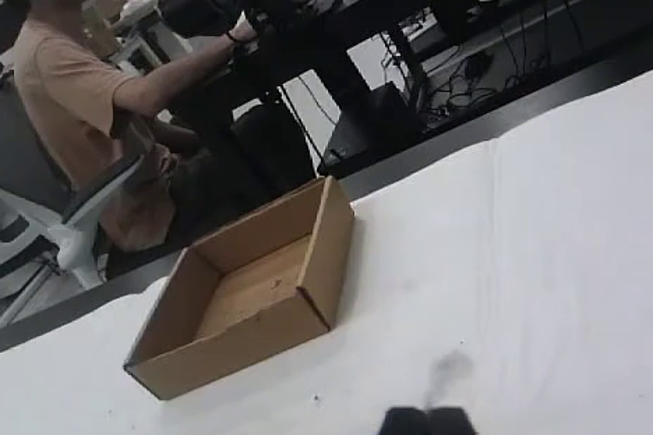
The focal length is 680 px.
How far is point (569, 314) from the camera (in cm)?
35.7
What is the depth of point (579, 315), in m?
0.353
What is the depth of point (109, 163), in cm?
168.2
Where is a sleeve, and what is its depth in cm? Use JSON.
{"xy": [84, 82], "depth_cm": 150.3}
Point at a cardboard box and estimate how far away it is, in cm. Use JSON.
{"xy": [251, 292], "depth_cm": 56.6}
